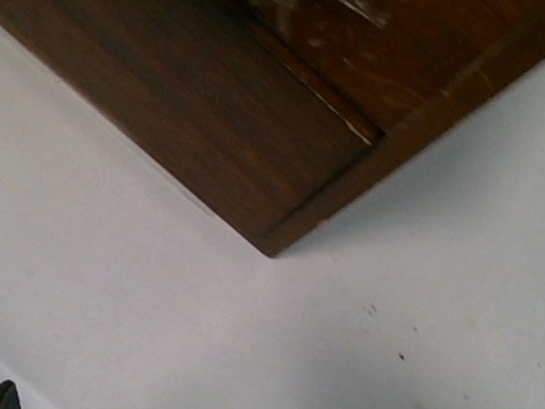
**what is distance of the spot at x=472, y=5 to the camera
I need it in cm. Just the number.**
18.1

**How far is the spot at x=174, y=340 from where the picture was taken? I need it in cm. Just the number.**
28.7

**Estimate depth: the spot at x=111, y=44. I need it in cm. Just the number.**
26.8

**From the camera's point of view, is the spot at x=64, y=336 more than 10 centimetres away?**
yes

